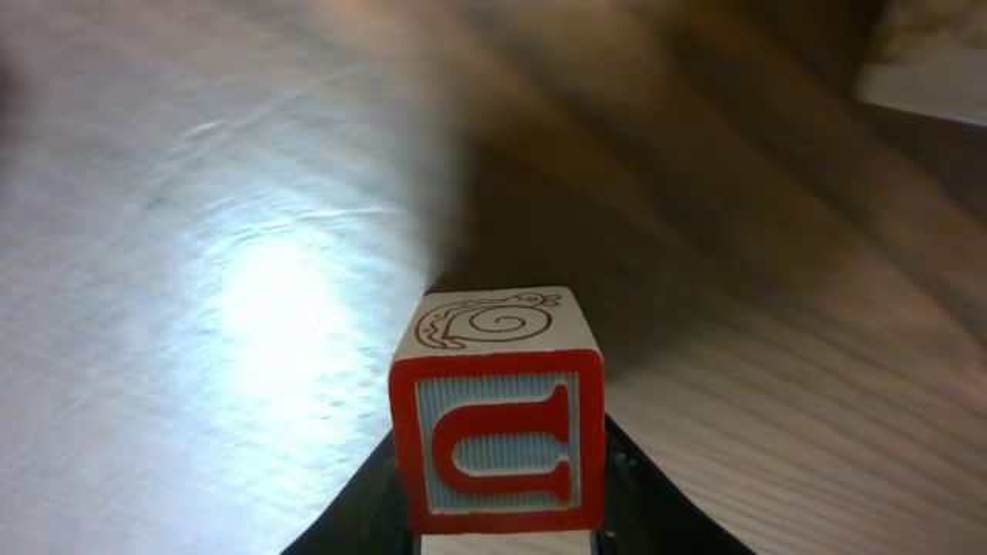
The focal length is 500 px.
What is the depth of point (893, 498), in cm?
12.3
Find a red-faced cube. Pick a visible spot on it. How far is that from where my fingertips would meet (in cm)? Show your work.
Where the fingertips would meet: at (487, 458), depth ≈ 9.5 cm
Red-faced cube: at (495, 384), depth ≈ 7.1 cm
Ahead = object depth − fingertip depth = 7.1 − 9.5 = -2.4 cm
Right of the fingertips ≈ 0.1 cm
Down from the fingertips ≈ -1.9 cm
Distance = √(ahead² + right² + down²) = √((-2.4)² + 0.1² + (-1.9)²) = 3.1 cm
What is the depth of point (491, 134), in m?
0.086
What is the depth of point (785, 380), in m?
0.108
